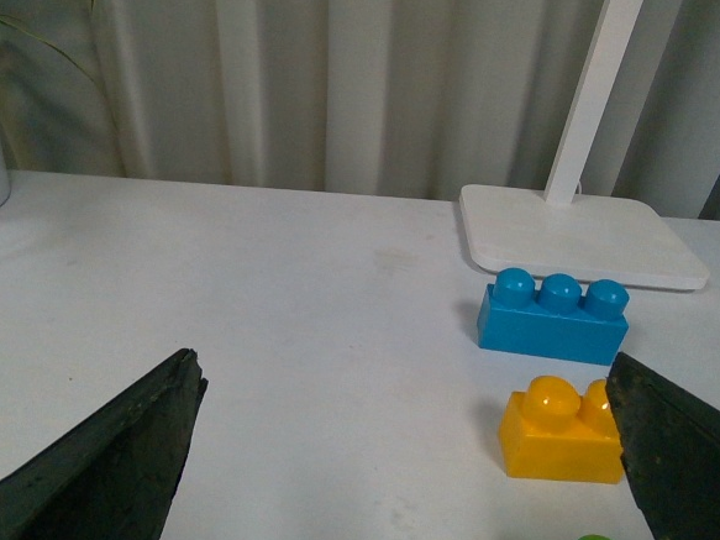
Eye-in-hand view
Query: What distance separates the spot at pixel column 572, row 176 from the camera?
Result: 52.6 centimetres
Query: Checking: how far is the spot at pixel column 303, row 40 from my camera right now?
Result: 56.7 centimetres
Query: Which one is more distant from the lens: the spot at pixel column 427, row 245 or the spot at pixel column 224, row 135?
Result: the spot at pixel column 224, row 135
